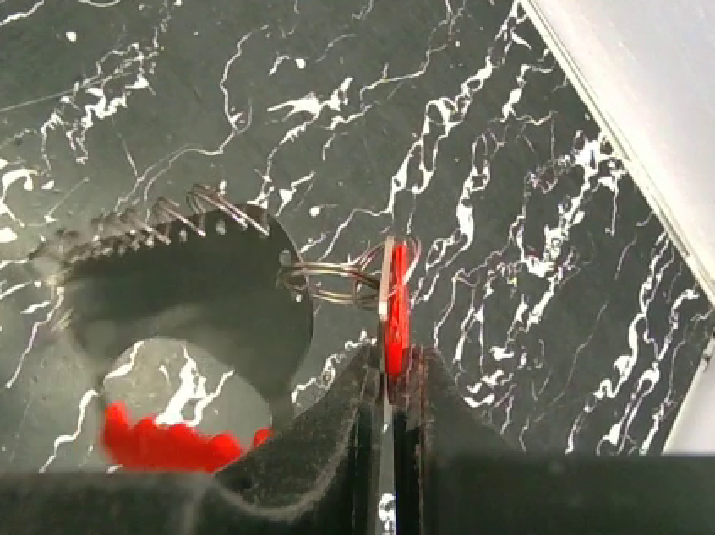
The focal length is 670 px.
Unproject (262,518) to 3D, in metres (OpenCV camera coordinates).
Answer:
(-0.006, 0.017, 0.044)

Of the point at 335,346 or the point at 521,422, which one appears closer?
the point at 335,346

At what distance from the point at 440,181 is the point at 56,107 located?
0.787 feet

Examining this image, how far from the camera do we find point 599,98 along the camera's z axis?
0.563 meters

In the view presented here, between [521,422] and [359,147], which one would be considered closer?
[359,147]

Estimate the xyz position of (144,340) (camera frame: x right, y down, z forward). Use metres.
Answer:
(-0.109, 0.038, 0.357)

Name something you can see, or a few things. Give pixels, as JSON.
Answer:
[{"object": "keyring", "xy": [176, 441]}, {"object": "small wire ring", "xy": [330, 275]}, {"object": "red-headed key", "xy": [391, 329]}]

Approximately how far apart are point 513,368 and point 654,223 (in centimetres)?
22.8

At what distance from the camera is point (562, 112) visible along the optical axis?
1.770 feet

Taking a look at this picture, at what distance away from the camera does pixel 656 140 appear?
1.902 ft

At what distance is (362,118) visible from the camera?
1.425 feet

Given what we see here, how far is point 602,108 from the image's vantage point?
1.858 feet

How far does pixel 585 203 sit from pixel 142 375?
37.8 centimetres

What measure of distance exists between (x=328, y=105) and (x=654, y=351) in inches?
15.22

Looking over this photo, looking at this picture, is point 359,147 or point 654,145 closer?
point 359,147

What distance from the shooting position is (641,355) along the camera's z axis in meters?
0.582

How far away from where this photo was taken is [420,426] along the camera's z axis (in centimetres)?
9.5

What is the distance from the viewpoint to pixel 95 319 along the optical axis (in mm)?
344
